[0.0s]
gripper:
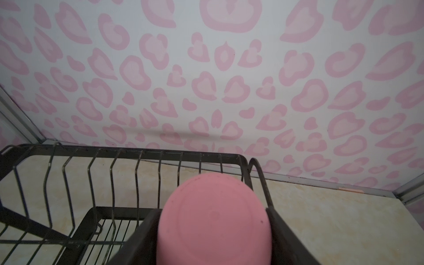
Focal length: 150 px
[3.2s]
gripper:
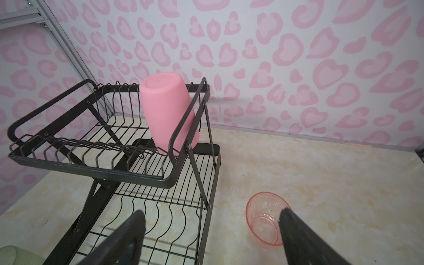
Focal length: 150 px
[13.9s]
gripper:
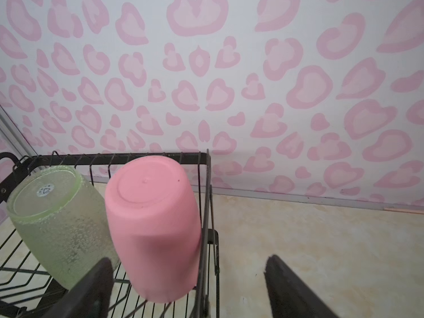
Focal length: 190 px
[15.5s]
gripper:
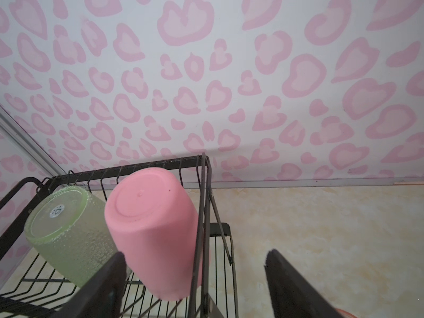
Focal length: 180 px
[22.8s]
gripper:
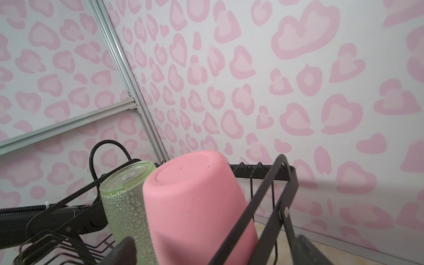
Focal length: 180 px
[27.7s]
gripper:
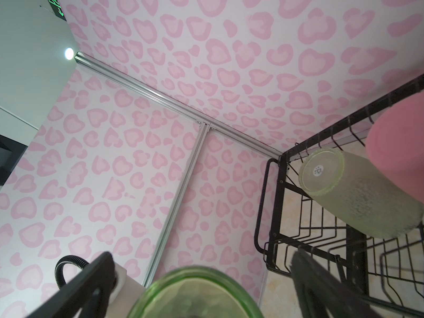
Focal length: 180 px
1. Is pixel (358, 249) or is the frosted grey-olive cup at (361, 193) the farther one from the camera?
I'd go with pixel (358, 249).
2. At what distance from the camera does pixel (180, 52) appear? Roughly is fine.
Approximately 52 cm.
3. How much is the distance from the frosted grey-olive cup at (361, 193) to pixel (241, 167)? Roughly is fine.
They're about 61 cm apart.
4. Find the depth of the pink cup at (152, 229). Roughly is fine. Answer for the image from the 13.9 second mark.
Estimated at 11 cm.
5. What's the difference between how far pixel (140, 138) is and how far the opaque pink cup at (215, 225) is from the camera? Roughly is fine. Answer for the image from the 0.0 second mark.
Estimated 38 cm.
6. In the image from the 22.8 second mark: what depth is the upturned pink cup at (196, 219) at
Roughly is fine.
I'd say 10 cm.
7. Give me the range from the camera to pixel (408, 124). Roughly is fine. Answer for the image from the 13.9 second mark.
Roughly 38 cm.
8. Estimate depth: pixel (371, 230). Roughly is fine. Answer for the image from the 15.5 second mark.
The camera is 37 cm from pixel (371, 230).
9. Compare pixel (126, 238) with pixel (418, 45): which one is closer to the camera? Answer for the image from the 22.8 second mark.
Should be pixel (126, 238).
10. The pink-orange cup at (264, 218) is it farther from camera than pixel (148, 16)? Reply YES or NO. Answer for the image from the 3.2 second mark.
NO.
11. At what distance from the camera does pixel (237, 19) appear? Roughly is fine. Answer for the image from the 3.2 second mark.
That's 37 cm.
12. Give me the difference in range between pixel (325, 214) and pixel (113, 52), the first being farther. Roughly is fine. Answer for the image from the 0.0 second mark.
That's about 8 cm.
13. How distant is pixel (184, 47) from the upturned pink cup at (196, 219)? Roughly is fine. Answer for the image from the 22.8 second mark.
Roughly 46 cm.
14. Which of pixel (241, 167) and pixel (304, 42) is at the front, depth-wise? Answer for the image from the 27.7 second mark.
pixel (304, 42)
